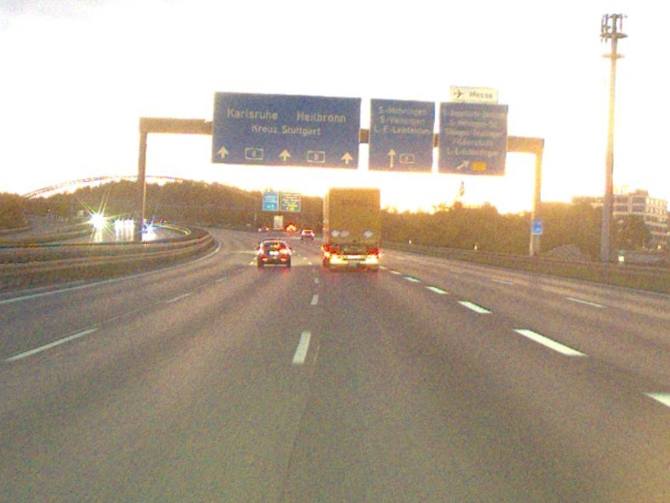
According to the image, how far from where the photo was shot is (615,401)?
14713mm

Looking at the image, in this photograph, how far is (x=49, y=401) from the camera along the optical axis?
14305 millimetres

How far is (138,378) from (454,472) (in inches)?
284

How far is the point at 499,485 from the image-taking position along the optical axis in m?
9.46

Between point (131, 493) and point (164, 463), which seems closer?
point (131, 493)

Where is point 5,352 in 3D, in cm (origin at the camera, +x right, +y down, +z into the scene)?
(-447, 131, 2023)

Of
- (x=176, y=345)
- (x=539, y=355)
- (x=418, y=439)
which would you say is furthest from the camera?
(x=176, y=345)

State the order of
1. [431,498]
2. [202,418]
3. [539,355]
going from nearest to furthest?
[431,498]
[202,418]
[539,355]

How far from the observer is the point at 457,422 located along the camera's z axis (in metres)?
12.7

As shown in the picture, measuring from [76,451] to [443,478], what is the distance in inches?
113

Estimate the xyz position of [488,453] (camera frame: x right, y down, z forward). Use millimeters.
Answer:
(1133, 1414, 10920)

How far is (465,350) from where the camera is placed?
70.0 ft

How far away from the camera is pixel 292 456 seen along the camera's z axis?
10.8 metres

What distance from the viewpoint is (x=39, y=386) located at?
15753 millimetres

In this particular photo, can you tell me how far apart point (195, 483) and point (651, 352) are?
13.1 metres

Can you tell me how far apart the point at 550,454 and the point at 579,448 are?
0.53m

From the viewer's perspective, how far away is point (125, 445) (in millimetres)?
11350

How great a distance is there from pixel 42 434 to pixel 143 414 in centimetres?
167

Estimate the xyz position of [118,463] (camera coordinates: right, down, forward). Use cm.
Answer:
(-152, 141, 1043)

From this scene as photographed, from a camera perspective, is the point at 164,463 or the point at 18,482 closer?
the point at 18,482

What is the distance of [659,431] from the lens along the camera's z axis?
12388mm

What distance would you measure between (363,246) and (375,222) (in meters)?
1.76

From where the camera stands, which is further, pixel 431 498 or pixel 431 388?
pixel 431 388
